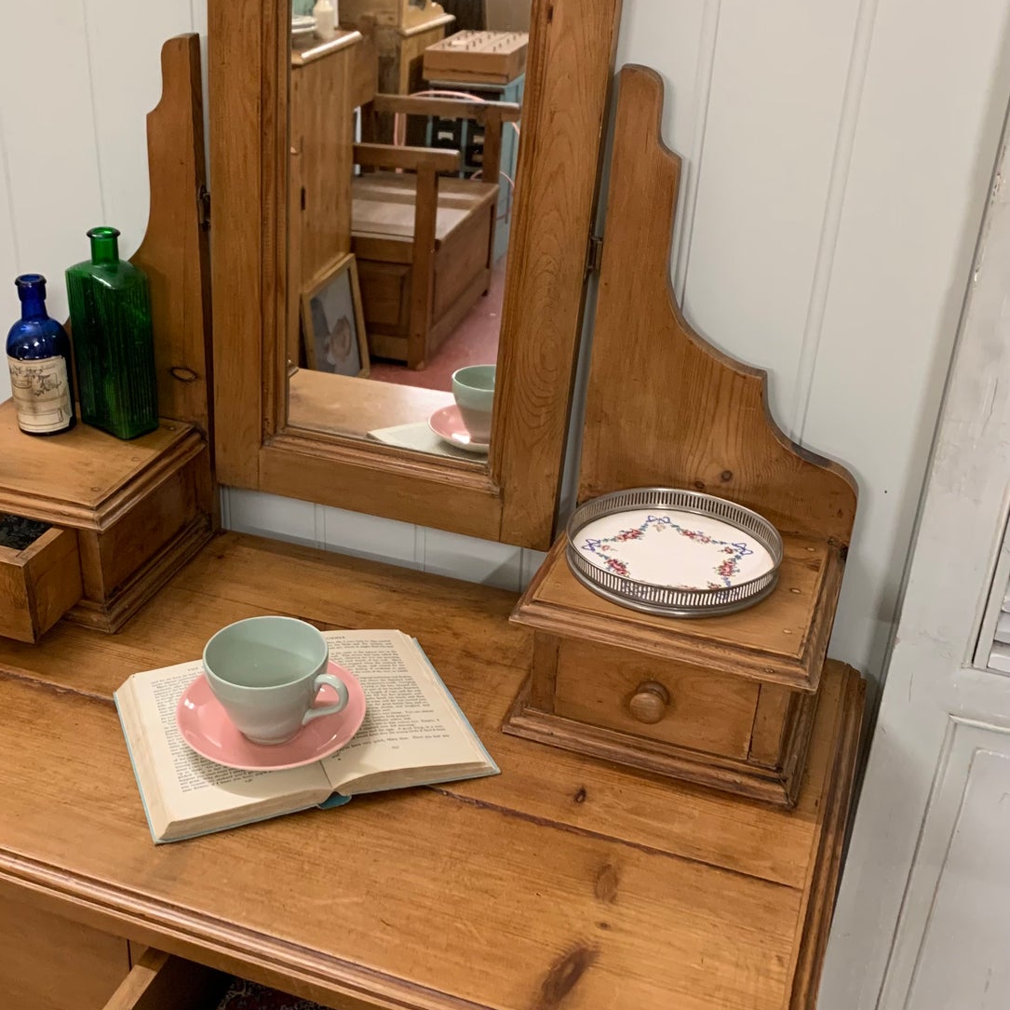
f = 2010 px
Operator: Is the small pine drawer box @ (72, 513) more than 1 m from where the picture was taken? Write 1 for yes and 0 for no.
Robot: 1
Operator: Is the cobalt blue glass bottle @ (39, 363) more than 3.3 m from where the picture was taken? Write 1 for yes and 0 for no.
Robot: 0
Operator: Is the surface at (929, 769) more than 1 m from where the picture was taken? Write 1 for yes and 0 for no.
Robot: 1
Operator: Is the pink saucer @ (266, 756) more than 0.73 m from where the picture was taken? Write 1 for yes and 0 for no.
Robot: 1
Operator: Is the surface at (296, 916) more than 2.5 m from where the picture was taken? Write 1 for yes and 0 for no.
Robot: 0
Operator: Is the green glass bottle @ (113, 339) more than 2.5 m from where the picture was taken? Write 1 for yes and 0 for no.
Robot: 0
